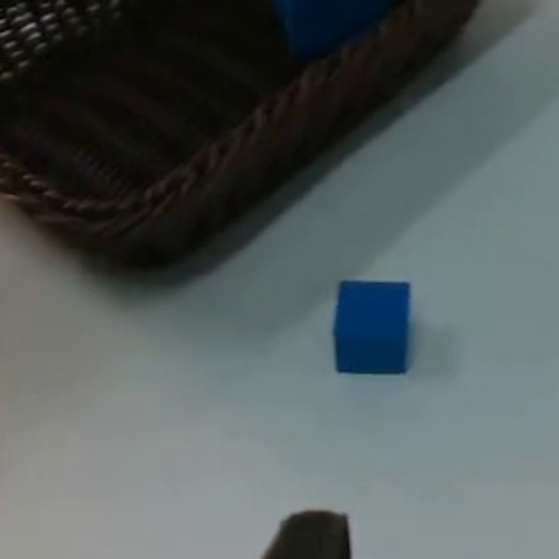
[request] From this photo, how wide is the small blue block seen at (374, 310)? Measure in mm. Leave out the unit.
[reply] 29
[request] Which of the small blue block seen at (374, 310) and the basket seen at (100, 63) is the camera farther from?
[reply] basket
